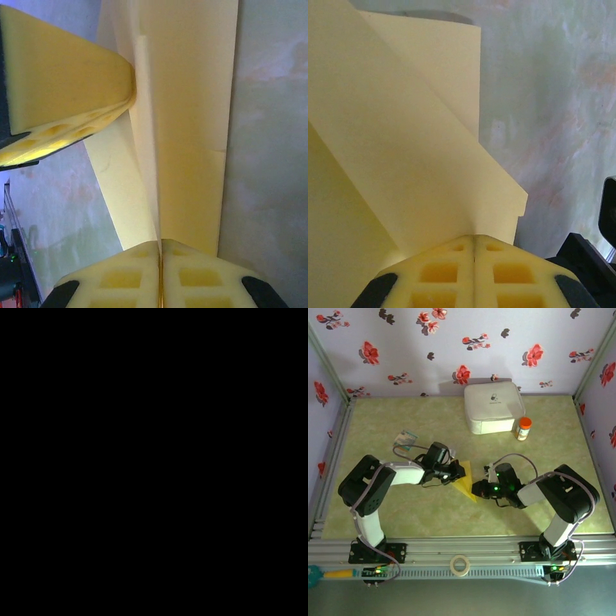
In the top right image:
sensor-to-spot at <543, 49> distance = 0.14 m
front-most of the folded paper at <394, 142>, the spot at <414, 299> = the spot at <414, 299>
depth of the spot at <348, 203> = 0.08 m
